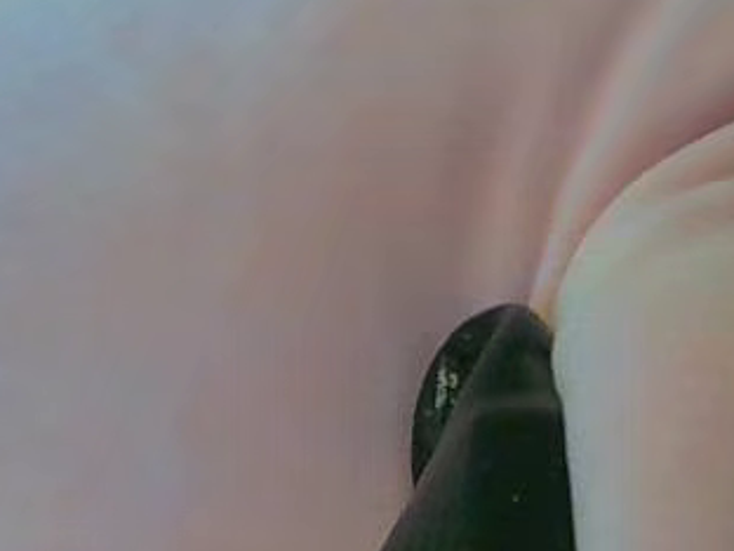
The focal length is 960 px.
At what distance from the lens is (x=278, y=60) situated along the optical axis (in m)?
0.12

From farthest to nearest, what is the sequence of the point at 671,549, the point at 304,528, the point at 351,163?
the point at 351,163 → the point at 304,528 → the point at 671,549

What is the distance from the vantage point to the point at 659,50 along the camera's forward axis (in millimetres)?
116

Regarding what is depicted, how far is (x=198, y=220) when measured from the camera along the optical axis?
0.378 ft

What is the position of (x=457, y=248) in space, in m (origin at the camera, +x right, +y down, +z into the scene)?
(0.011, -0.003, 0.112)

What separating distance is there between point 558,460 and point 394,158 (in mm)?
60

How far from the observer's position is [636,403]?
6.4 centimetres

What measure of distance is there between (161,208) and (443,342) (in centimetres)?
3.7

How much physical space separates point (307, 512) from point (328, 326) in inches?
0.83

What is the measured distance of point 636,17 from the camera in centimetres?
12.1

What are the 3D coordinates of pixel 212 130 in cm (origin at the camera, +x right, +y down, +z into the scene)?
(-1.8, -1.8, 12.1)

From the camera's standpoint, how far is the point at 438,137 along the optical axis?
0.12m

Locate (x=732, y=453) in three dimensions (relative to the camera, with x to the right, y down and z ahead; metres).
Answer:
(0.024, 0.012, 0.059)

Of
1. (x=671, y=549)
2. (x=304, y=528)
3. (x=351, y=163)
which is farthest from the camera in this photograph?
(x=351, y=163)

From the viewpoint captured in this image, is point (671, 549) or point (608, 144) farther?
point (608, 144)

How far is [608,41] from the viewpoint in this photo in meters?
0.12

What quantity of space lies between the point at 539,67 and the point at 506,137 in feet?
0.04

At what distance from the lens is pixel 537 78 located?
120mm

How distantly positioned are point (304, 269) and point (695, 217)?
4.5cm

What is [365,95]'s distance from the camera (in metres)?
0.12

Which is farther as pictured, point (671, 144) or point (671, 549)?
point (671, 144)
